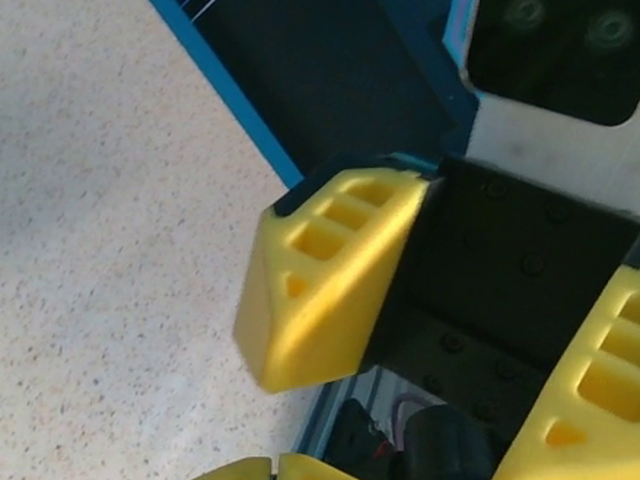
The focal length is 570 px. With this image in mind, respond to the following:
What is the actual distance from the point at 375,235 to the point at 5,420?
24.5 centimetres

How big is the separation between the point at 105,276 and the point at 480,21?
298 mm

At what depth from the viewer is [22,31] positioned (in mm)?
409

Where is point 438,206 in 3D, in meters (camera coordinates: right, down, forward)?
(0.031, -0.009, 0.158)

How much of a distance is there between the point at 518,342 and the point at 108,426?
25.5 cm

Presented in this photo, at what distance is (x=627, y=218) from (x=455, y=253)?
4.1cm

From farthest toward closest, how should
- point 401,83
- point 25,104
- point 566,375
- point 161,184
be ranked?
point 401,83
point 161,184
point 25,104
point 566,375

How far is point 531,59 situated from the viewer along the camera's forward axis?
143 mm

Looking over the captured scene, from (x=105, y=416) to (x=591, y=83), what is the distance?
0.297m

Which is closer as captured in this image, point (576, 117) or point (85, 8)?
point (576, 117)

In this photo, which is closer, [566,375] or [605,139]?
[566,375]

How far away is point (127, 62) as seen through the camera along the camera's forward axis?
1.621 feet

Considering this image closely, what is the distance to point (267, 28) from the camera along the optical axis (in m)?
0.621

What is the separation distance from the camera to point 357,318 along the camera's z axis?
0.141 m

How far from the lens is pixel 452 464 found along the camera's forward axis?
0.368 metres

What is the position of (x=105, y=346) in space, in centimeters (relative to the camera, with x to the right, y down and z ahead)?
(-13.5, 6.7, 34.4)

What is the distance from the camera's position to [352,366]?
0.514 ft

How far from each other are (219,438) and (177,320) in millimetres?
89

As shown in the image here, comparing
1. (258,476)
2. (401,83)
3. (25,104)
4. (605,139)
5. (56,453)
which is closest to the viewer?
(258,476)

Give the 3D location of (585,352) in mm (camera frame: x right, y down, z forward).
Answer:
(47, 20, 104)

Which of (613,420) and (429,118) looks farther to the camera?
(429,118)

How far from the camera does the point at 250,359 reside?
0.367 feet

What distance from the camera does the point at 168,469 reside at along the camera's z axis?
339mm
